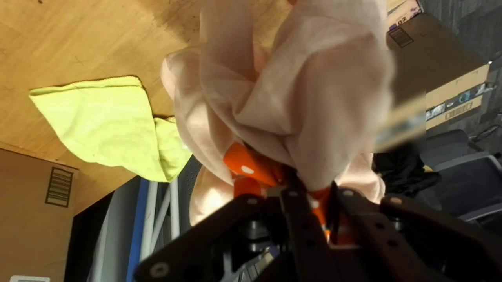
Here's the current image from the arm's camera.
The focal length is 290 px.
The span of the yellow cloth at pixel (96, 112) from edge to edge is 225mm.
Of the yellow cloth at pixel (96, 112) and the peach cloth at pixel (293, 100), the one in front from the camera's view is the peach cloth.
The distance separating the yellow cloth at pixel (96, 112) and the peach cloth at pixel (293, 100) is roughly 414mm.
